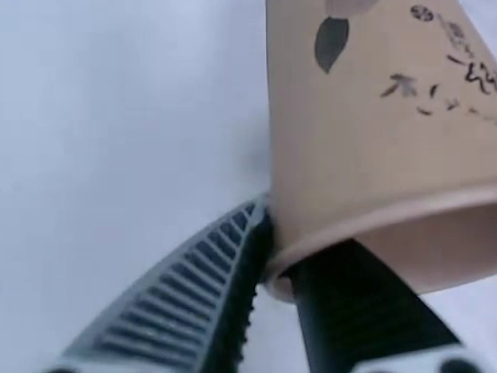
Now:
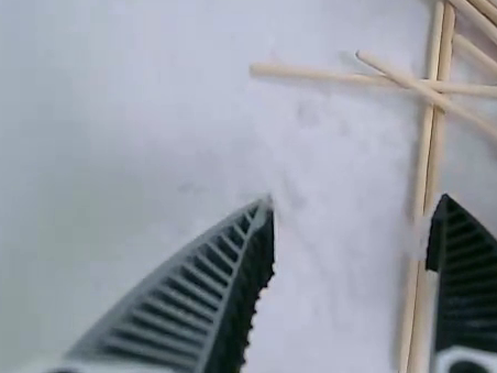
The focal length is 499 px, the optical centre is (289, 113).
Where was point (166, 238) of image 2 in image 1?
hidden
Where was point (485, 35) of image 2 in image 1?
out of view
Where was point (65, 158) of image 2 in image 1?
[156, 81]
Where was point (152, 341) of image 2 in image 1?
on the gripper
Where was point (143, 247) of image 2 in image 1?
[256, 180]
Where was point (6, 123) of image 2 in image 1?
[85, 44]
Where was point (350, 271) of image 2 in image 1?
out of view
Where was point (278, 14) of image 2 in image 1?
out of view
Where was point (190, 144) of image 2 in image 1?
hidden
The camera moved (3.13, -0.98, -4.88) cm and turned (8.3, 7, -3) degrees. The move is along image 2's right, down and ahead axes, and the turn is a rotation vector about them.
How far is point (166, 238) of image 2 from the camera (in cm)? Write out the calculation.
Match in image 1: hidden, so can't triangulate
Depth by eye ~ 24.6 cm
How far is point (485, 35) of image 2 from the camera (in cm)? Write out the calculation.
Match in image 1: out of view, so can't triangulate
Depth by eye ~ 23.1 cm
